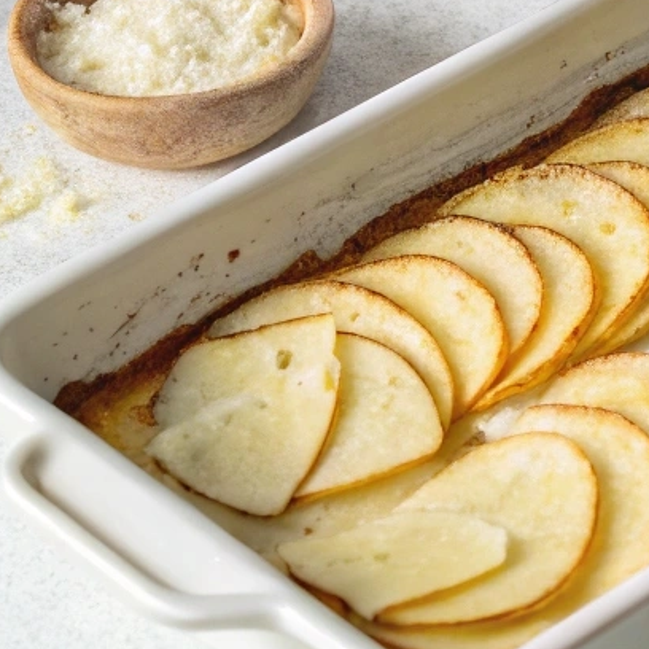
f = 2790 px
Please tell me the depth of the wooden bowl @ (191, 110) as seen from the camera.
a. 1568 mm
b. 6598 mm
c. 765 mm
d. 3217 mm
c.
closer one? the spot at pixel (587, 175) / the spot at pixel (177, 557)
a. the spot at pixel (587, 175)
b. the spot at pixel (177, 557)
b.
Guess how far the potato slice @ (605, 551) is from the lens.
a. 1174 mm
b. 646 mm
b.
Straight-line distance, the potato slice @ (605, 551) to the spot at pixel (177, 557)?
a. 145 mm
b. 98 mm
b.
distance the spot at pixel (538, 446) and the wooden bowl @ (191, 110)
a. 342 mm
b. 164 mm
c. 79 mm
b.
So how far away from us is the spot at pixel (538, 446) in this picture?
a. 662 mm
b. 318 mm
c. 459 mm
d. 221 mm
a.
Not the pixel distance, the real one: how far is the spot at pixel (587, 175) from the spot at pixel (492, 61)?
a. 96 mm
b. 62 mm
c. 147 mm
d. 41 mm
d.
